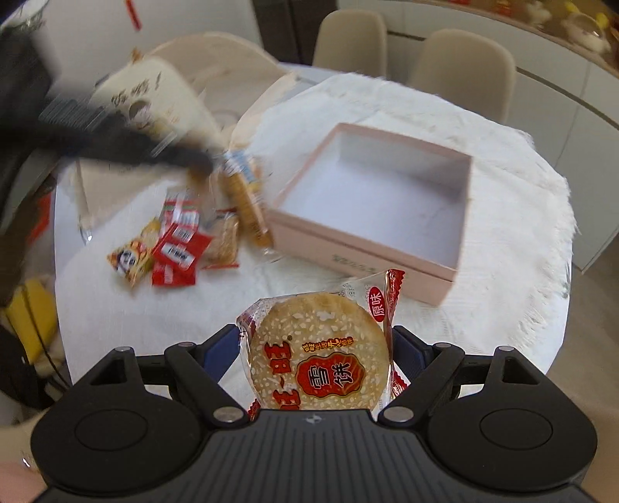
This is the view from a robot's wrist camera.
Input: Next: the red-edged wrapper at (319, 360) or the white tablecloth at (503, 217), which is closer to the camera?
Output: The nearer one is the red-edged wrapper.
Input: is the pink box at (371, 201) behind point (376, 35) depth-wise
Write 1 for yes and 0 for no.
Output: 0
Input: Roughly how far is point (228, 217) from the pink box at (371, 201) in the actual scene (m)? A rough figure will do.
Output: Approximately 0.20 m.
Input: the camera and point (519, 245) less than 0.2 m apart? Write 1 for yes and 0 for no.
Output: 0
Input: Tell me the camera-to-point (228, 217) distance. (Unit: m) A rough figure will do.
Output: 0.39 m, roughly.
